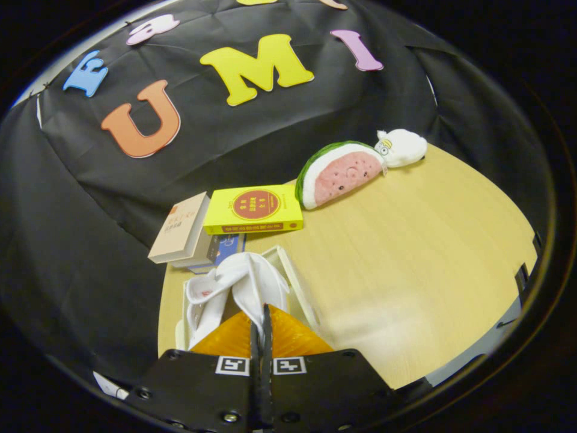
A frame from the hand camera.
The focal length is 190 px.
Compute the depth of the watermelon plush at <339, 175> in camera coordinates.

The z-distance from the camera to the watermelon plush at <339, 175> is 49.9 cm.

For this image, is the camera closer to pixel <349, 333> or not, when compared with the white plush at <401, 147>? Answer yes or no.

Yes.

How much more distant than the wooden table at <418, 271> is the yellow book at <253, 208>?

Subtracting the depth of the wooden table at <418, 271> from that of the yellow book at <253, 208> gives 20.2 cm.

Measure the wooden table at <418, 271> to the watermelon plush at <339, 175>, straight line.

A straight line from the wooden table at <418, 271> to the watermelon plush at <339, 175> would be 33.9 cm long.

